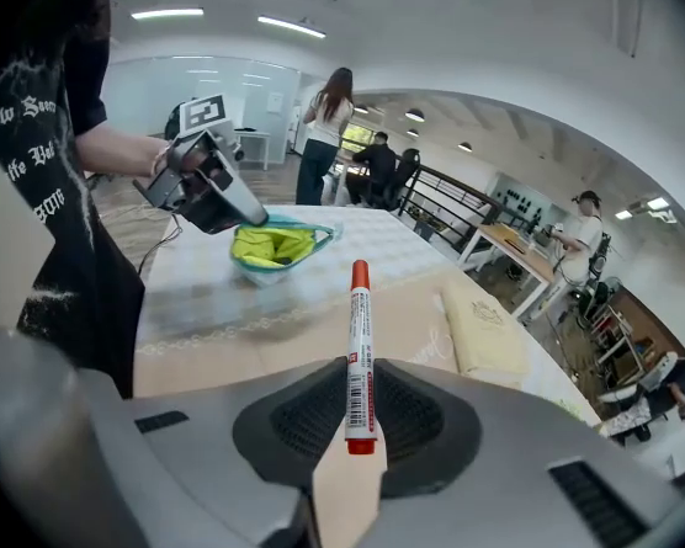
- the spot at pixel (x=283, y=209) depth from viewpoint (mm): 583
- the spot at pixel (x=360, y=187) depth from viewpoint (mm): 2452
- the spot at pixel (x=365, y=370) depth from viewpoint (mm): 104
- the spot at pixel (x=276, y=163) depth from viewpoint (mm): 4626
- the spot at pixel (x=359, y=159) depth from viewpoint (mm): 2340
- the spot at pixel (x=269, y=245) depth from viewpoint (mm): 234
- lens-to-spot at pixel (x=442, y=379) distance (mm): 67
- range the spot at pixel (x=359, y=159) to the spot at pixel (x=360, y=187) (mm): 409
